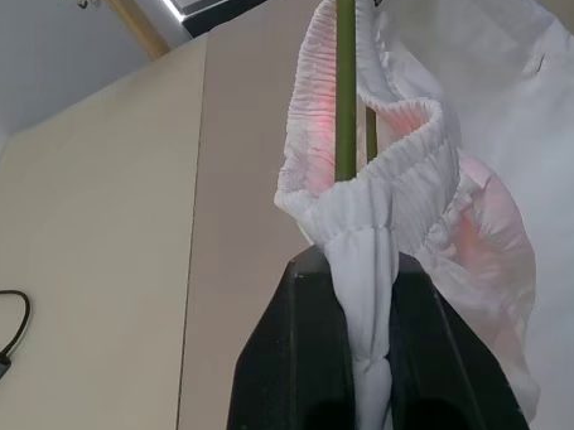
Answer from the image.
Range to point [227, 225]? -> 0.440 m
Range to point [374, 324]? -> 0.067 m
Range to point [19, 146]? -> 0.812 m
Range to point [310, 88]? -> 0.141 m
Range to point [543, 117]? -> 0.324 m
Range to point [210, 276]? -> 0.410 m
